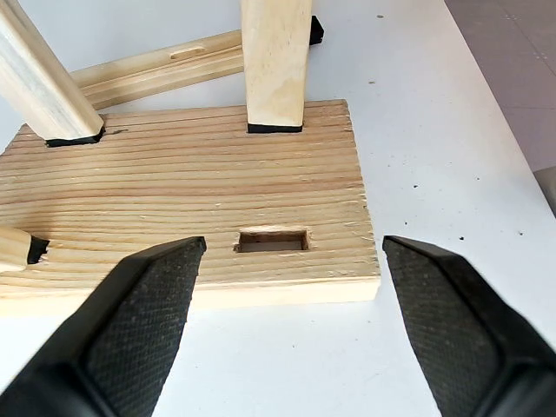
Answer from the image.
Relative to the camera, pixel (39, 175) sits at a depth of 169 mm.
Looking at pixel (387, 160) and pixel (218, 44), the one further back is pixel (218, 44).
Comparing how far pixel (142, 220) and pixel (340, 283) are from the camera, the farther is pixel (142, 220).
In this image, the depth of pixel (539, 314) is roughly 133 mm.
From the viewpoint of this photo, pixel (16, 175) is 171 mm away.
